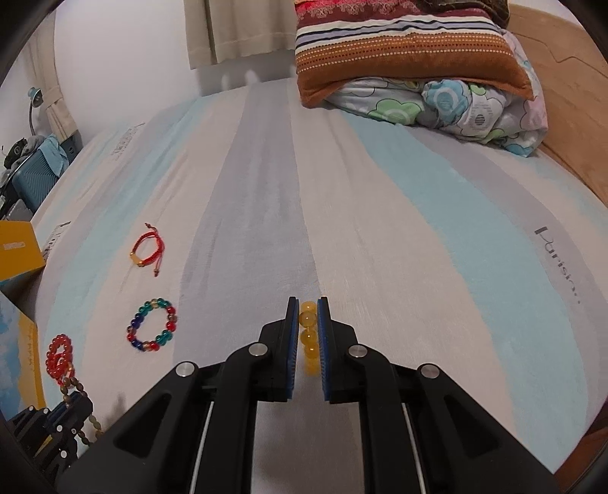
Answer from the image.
Can you tell how far the folded flowered quilt at pixel [456, 110] is from the camera? -> About 41.0 centimeters
What's the range from the camera to the point at [307, 101]? -> About 61.2 centimeters
Give the 3D distance separating the folded flowered quilt at pixel [456, 110] and the point at [217, 132]. -> About 62.3 centimeters
Which has the lower depth value, the point at [273, 264] or the point at [249, 111]? -> The point at [273, 264]
